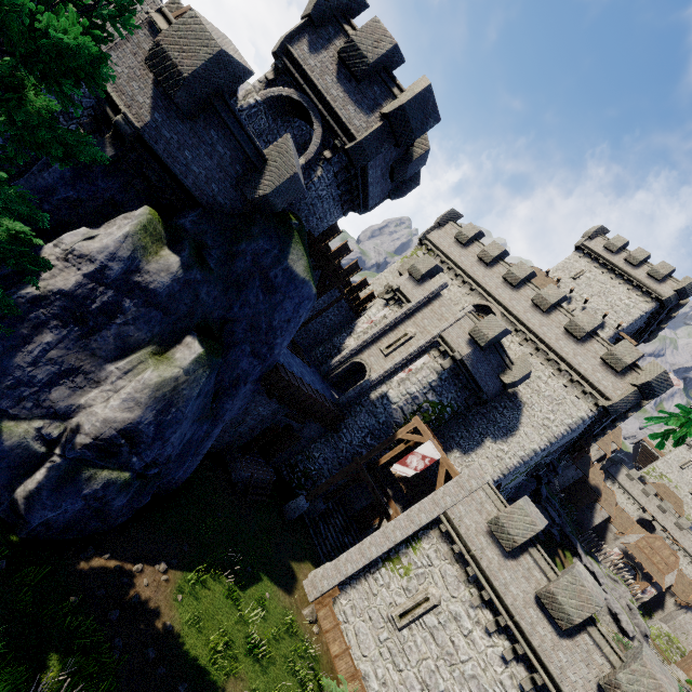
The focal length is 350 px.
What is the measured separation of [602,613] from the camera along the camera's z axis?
4050 cm

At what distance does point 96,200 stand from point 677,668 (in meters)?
69.0

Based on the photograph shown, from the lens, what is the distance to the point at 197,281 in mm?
10766

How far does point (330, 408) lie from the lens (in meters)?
20.9

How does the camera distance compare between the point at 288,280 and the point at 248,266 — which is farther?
the point at 288,280

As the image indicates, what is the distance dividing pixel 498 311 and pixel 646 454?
227ft

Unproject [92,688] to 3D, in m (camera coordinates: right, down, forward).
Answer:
(-6.06, 8.18, 8.27)

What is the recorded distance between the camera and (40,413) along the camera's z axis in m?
8.91

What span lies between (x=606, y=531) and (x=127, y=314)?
68159mm

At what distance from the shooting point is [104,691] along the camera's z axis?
8.41 m

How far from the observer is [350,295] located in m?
27.1

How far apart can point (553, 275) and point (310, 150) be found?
3576 centimetres

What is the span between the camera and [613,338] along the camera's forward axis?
3531 cm

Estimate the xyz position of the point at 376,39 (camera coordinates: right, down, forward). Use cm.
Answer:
(113, -1120, 1264)

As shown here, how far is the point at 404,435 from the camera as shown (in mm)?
20156

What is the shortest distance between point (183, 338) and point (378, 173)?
10988 mm

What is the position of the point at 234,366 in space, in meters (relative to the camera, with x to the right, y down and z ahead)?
(-4.28, 0.76, 13.22)

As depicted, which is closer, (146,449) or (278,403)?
(146,449)

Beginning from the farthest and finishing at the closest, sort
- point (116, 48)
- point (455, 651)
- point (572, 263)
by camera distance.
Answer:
1. point (572, 263)
2. point (455, 651)
3. point (116, 48)

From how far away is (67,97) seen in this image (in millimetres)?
5656

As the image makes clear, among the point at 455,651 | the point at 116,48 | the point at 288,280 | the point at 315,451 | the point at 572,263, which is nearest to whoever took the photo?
the point at 116,48

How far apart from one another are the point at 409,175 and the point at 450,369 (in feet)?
39.5
